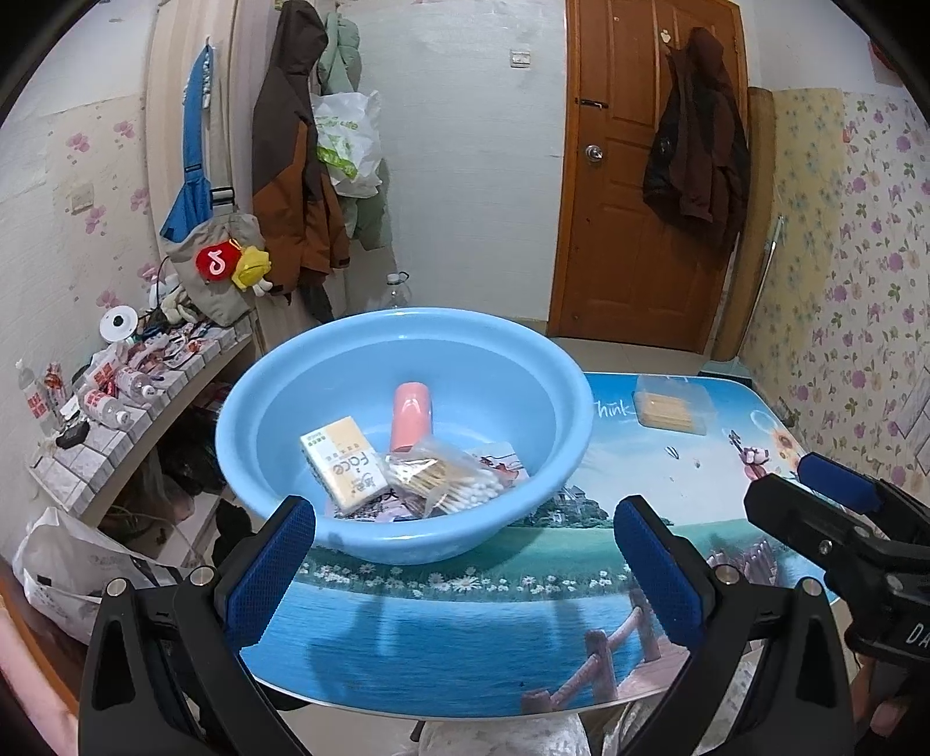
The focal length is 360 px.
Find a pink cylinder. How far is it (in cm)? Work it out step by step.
Position in the image: (411, 423)
Opposite edges: (393, 416), (430, 416)
Apparent size = 430 - 393 = 37 px
Actual size ≈ 3.3 cm
Distance = focal length * actual size / apparent size = 360 * 3.3 / 37 = 32.1 cm
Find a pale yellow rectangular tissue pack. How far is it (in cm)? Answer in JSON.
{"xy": [340, 455], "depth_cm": 24.3}
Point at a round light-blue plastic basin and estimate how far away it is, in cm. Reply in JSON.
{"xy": [499, 381], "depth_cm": 32.0}
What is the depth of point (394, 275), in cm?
146.5
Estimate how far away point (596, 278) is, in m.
1.50
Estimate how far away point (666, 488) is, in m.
0.28
